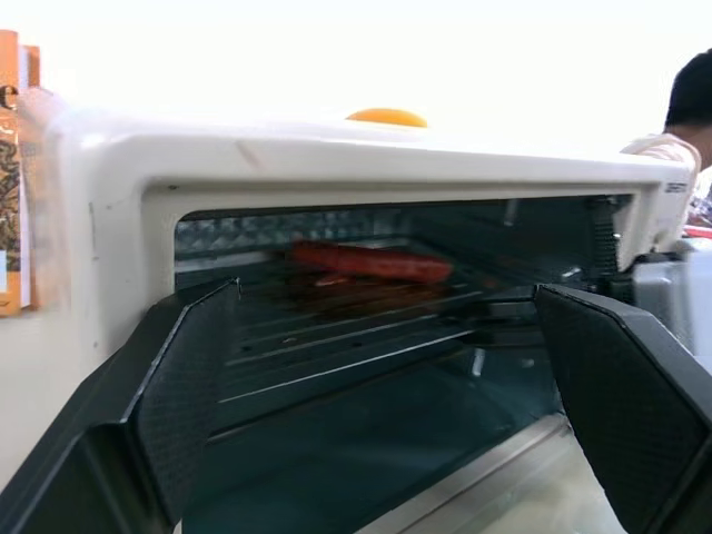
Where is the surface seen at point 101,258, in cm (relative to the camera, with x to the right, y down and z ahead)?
(-5.0, -0.2, 8.5)

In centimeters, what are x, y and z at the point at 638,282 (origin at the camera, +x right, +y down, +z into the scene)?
(12.7, 0.6, 19.5)

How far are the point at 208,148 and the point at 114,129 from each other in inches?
0.71

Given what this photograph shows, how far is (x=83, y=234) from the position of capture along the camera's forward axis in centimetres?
8.4

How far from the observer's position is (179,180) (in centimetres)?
9.3

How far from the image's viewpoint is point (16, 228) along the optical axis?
16.51 inches

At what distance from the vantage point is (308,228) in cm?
41.3

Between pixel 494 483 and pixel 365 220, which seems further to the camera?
pixel 365 220

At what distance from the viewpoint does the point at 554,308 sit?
0.10m

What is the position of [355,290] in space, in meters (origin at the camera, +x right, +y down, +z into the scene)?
(-0.001, 0.018, 0.343)

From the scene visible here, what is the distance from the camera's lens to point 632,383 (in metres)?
0.07

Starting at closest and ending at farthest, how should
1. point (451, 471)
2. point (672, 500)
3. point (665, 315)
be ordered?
point (672, 500) → point (665, 315) → point (451, 471)

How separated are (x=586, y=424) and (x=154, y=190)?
0.319 feet

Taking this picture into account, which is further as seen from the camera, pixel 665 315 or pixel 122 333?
pixel 665 315

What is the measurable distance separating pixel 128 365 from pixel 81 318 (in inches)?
1.20

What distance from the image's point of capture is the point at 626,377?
0.07 metres

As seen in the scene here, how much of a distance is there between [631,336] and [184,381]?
7.4 cm

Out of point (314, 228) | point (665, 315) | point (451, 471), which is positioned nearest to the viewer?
point (665, 315)

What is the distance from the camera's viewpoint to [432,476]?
25.2cm

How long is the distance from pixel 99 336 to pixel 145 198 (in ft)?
0.10

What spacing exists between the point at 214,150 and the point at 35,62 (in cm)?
45.6

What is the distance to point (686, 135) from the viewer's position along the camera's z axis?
0.88 m

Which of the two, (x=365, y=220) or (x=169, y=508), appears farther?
(x=365, y=220)
